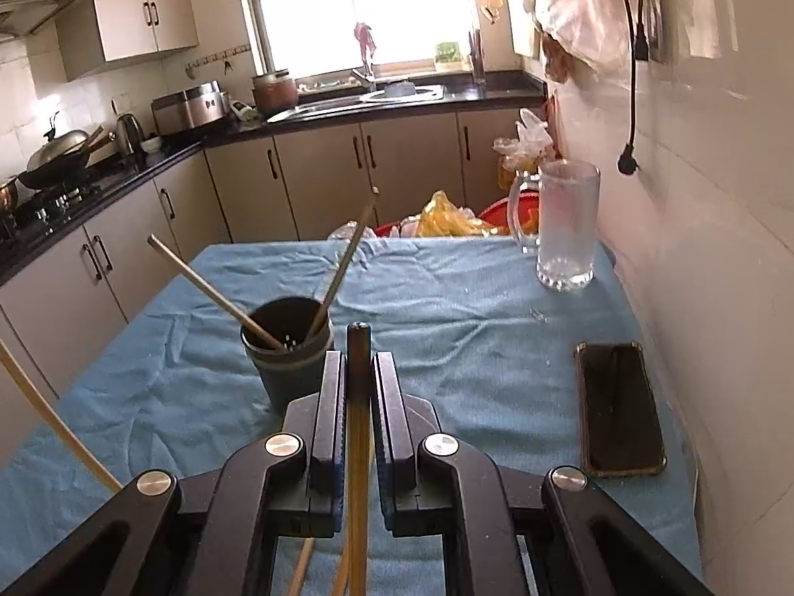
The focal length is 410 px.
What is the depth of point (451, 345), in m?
0.44
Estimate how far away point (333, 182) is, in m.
1.67
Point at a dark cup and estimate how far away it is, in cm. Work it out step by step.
Location: (289, 375)
Edge pixels: (256, 368), (332, 331)
Span in the image = √((332 − 256)² + (368 − 331)²) = 85 px
True span ≈ 7.5 cm
Distance from the camera = focal length × true span / span in the image = 410 × 7.5 / 85 = 36.2 cm
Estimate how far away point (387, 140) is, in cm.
152.4
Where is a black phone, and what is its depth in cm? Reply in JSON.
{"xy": [622, 430], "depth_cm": 28.2}
